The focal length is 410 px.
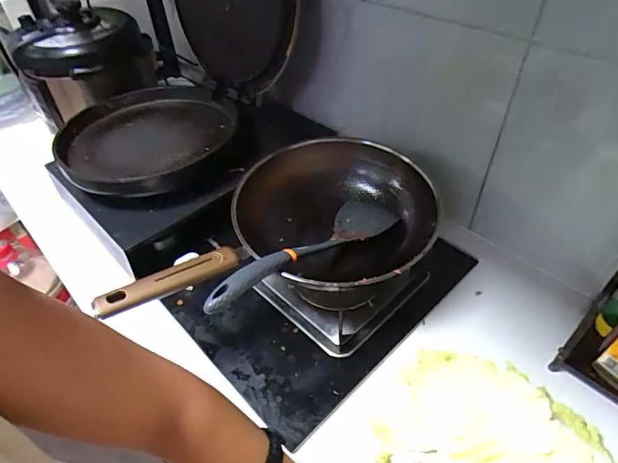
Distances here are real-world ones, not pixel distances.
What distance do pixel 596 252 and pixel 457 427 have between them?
0.376 meters

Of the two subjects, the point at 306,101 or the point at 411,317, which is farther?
the point at 306,101

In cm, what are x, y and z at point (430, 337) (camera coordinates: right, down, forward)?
(18.6, 16.3, 63.5)

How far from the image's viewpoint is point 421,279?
0.680m

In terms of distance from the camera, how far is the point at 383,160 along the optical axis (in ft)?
2.298

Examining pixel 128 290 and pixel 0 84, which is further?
pixel 0 84

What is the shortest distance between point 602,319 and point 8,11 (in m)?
1.302

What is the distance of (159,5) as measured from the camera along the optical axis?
1.087m

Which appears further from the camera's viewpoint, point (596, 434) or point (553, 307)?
point (553, 307)

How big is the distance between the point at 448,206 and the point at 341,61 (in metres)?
0.354

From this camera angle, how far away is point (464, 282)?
2.299ft

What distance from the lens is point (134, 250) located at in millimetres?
713

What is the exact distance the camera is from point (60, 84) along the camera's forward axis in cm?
90.8

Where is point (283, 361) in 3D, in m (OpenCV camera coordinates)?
(-0.037, 0.188, 0.597)

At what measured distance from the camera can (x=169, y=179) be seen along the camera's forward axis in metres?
0.729

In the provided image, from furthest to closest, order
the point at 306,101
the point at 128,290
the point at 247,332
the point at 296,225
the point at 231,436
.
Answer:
the point at 306,101, the point at 296,225, the point at 247,332, the point at 128,290, the point at 231,436

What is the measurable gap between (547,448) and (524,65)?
0.472 meters

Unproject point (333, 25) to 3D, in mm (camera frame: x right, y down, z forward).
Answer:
(46, -380, 763)

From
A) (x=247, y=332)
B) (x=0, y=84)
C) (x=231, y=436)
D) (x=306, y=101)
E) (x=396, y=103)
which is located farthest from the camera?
(x=0, y=84)

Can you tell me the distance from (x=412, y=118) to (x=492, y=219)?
0.280 m

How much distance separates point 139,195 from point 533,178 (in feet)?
2.176

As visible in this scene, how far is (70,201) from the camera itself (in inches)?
30.20

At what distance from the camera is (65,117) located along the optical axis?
37.51 inches
